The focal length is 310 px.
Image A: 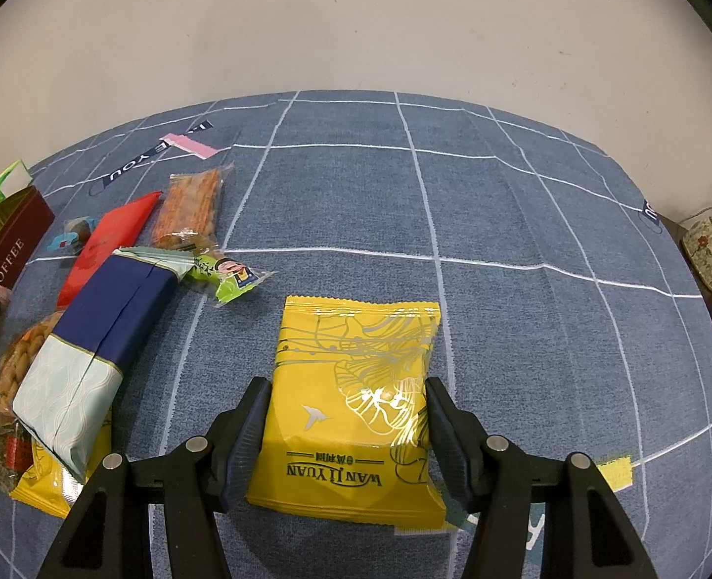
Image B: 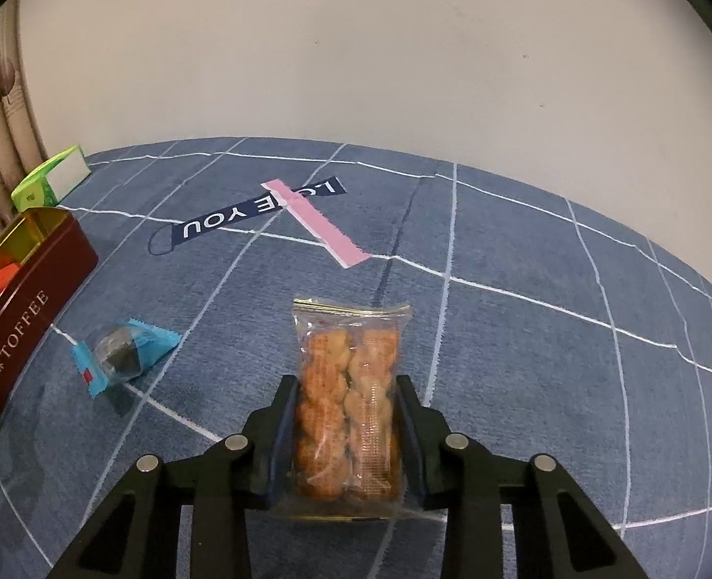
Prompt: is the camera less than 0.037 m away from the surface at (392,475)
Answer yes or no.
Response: no

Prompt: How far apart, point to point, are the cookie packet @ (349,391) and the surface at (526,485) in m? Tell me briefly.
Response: About 0.069 m apart.

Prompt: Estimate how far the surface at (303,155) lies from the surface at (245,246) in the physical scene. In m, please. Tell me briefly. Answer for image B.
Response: 0.146 m or so.

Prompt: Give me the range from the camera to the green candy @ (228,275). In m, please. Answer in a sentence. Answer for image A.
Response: The depth is 0.128 m.

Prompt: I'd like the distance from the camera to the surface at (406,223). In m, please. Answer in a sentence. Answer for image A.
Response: Its depth is about 0.182 m.

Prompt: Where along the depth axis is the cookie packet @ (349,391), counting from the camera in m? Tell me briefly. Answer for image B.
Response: 0.106 m.

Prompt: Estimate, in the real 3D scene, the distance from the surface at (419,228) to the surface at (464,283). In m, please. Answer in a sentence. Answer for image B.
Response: That's roughly 0.054 m.

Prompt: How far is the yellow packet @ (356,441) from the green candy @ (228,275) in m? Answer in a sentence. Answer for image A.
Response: I get 0.089 m.

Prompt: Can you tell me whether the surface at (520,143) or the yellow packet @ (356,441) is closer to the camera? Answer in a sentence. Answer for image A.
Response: The yellow packet @ (356,441) is in front.

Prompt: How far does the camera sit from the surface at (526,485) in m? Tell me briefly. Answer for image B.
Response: 0.059 m.

